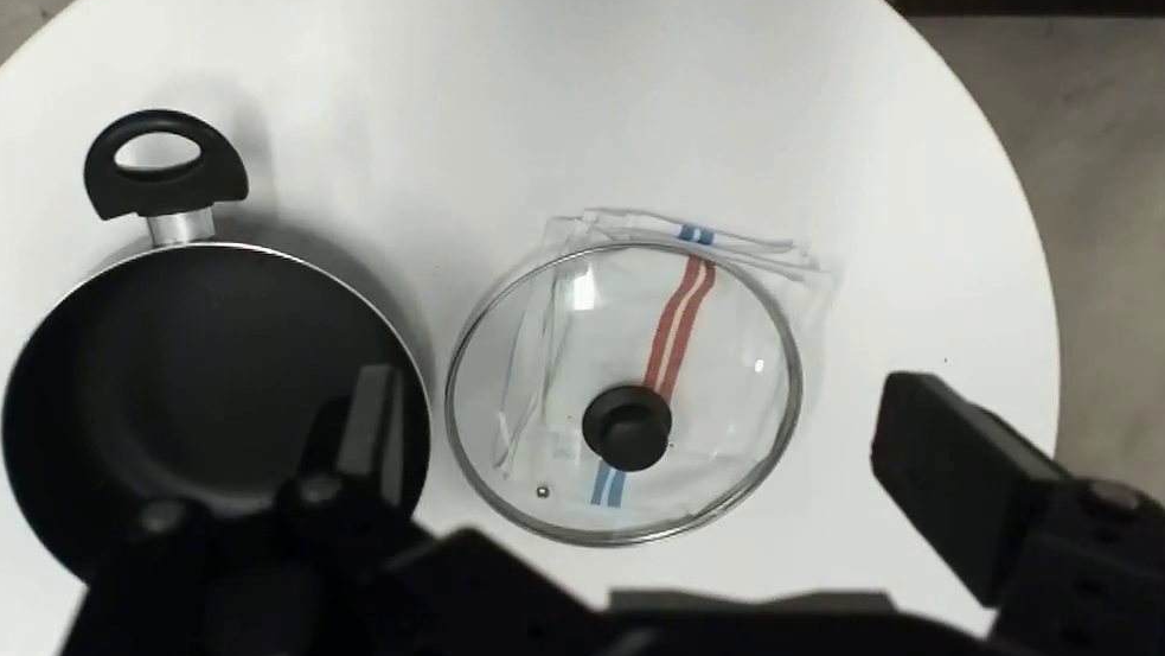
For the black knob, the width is 0.060 meters.
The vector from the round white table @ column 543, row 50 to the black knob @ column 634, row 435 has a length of 0.260 meters.
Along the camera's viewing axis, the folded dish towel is 0.608 meters out.
